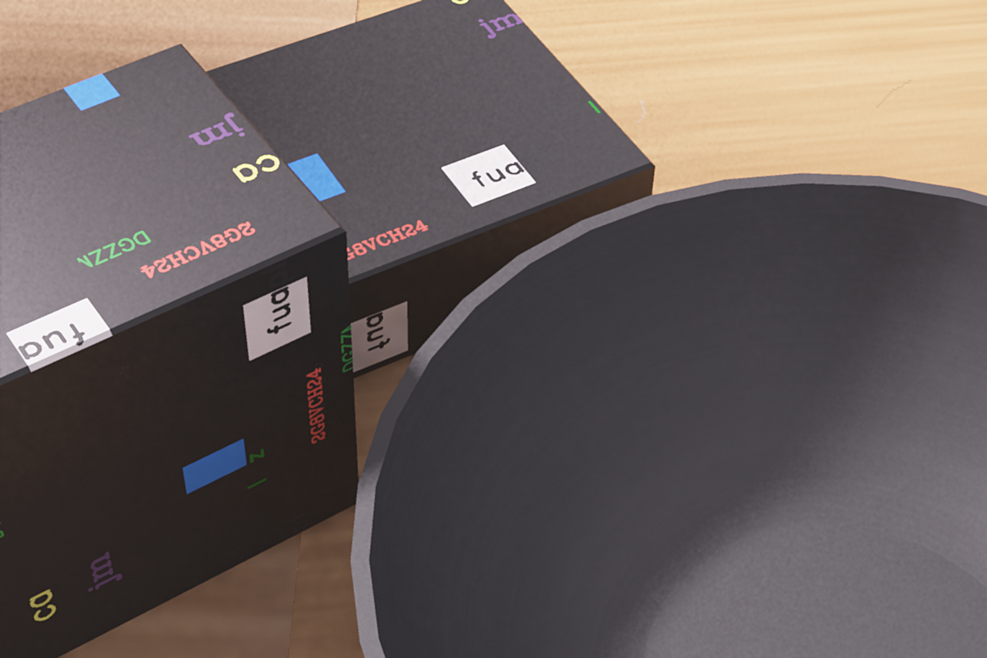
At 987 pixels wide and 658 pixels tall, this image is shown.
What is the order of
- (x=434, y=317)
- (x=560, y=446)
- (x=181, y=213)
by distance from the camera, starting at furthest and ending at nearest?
(x=434, y=317) → (x=560, y=446) → (x=181, y=213)

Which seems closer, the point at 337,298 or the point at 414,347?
the point at 337,298

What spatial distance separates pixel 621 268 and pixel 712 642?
0.243 ft

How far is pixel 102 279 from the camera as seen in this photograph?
0.31 m

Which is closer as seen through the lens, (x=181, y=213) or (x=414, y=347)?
(x=181, y=213)

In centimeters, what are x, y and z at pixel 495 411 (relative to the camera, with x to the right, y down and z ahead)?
(0.0, 1.6, 34.8)

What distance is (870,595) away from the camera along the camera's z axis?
1.171 feet

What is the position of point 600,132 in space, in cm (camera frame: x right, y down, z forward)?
(2.3, -4.3, 40.4)

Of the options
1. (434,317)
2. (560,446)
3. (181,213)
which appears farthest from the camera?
(434,317)

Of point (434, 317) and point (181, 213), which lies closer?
point (181, 213)

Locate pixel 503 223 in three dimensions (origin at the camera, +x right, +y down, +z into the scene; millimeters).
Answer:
(2, -22, 385)

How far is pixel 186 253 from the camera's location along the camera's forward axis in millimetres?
310

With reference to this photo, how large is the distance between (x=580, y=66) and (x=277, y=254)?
0.18 m

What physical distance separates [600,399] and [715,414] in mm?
26

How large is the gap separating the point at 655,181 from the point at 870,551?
0.12 m

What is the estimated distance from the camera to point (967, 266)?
1.211ft

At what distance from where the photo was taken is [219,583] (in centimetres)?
35.9

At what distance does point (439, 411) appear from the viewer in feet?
1.10

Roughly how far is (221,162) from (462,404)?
62 mm

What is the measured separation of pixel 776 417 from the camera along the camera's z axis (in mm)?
376

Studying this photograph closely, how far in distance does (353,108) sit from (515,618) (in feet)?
0.42

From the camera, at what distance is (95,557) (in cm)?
33.3

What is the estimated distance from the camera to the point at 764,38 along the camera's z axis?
477 millimetres
